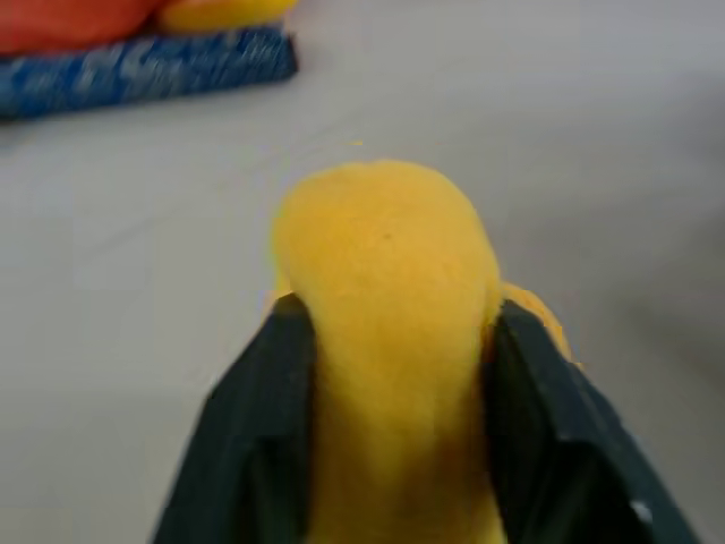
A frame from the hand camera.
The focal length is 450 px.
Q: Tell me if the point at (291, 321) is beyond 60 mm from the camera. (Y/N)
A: Y
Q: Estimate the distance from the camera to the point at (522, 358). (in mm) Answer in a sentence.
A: It's 66 mm away.
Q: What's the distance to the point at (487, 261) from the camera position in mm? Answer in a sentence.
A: The point at (487, 261) sits about 86 mm away.
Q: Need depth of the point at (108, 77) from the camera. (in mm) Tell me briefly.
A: Roughly 301 mm.
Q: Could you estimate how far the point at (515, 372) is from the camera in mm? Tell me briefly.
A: Roughly 68 mm from the viewpoint.
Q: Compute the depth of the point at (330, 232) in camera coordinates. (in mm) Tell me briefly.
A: About 82 mm.
